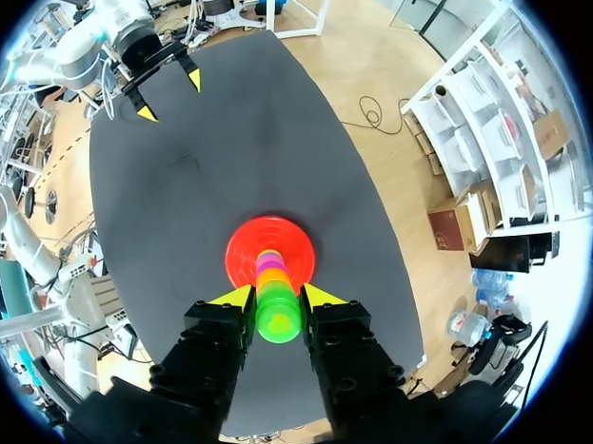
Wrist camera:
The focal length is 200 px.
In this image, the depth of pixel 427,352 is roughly 1.28 meters.
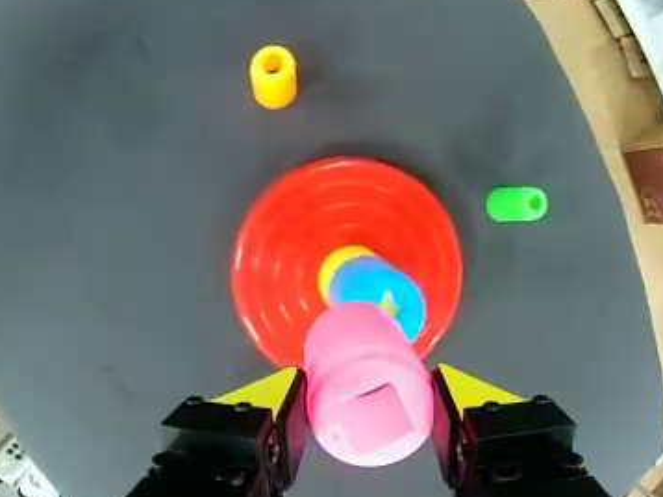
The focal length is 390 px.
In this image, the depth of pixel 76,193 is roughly 0.27 meters.
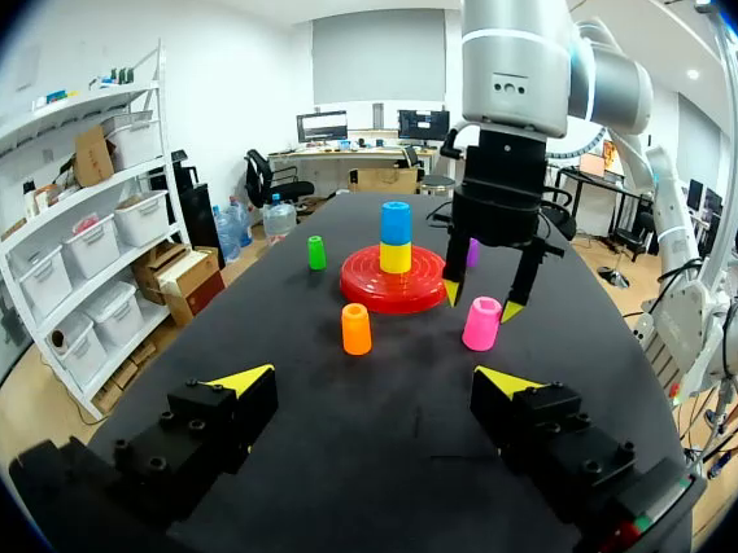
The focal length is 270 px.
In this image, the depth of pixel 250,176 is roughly 2.48 meters.
